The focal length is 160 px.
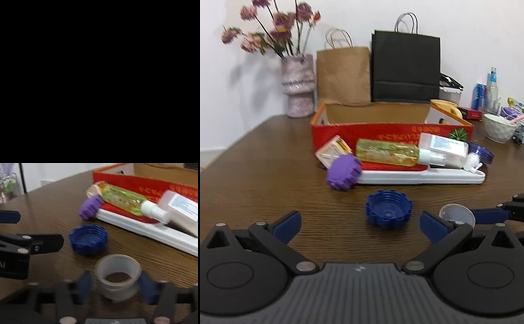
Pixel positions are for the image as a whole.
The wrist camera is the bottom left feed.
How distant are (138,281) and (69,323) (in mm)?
89

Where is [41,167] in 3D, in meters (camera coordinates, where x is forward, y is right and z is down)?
(1.228, -0.522, -0.653)

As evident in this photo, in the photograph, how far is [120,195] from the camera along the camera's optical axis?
0.25m

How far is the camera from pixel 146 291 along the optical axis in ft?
0.34

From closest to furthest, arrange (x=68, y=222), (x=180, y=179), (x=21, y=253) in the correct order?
(x=21, y=253) → (x=68, y=222) → (x=180, y=179)

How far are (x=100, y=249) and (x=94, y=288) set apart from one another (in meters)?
0.07

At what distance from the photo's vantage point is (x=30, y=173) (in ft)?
4.51

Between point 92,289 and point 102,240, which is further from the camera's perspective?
point 102,240

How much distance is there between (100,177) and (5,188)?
160.4 centimetres

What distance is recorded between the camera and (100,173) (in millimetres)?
332

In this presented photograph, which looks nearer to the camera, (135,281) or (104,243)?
(135,281)

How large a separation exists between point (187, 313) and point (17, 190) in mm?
2036

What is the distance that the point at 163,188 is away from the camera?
0.27 metres

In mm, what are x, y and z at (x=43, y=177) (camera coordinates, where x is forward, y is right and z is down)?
(1273, -501, -571)

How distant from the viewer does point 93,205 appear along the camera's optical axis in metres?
0.27

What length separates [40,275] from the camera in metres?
0.20

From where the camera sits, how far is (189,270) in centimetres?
17.9

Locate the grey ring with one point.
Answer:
(118, 278)
